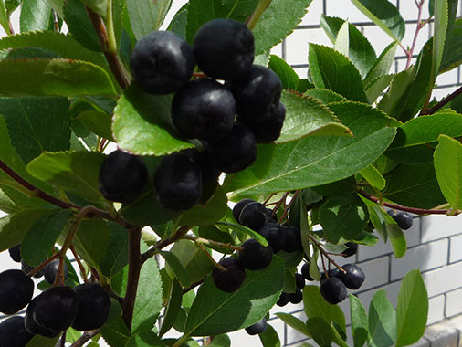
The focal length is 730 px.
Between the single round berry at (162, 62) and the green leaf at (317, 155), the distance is 6.0 centimeters.
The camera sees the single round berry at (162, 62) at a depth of 12.7 centimeters.
